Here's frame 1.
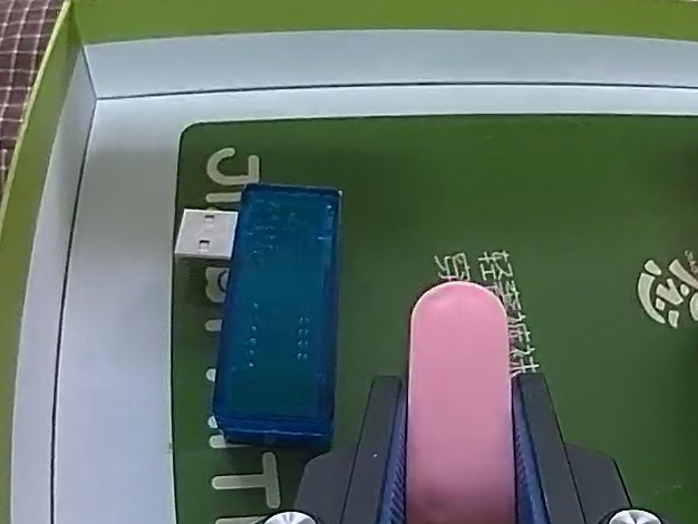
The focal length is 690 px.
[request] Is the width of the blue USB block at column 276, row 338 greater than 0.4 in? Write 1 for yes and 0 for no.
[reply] 1
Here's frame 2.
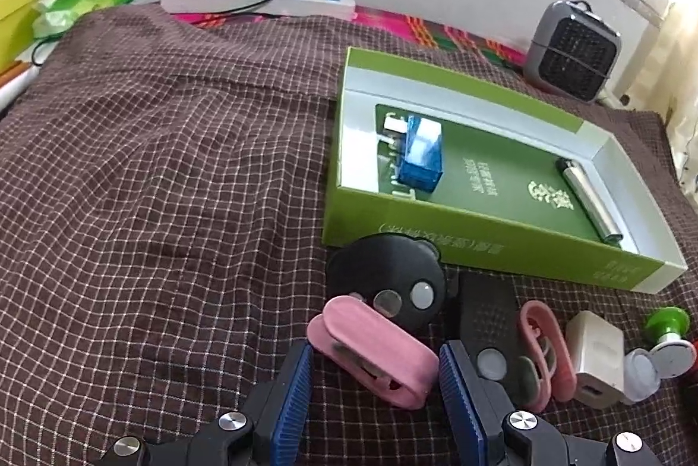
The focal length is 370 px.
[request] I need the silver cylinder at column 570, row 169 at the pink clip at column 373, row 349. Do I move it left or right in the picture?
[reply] Left.
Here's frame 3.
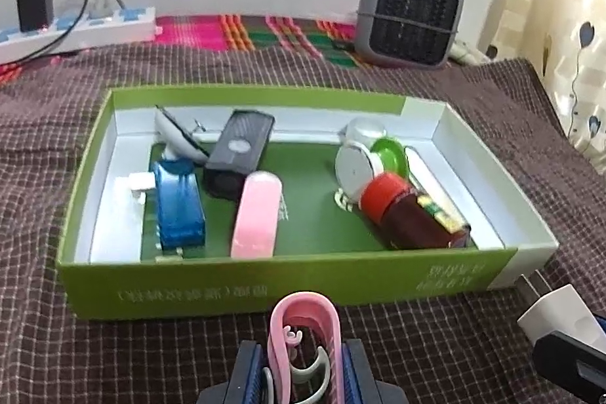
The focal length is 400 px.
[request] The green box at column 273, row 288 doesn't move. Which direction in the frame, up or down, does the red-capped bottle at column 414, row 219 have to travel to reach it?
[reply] Down.
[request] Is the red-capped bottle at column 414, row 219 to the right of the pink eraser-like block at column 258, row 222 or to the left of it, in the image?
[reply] Right.
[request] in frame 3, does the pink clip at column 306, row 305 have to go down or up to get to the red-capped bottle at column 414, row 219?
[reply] Up.
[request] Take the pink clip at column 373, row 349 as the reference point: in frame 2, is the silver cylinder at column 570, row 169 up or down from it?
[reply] Up.
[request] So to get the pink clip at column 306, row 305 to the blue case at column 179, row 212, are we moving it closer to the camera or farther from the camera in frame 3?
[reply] Farther.
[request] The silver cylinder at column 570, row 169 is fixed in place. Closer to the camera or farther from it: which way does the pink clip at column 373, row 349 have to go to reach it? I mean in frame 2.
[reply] Farther.
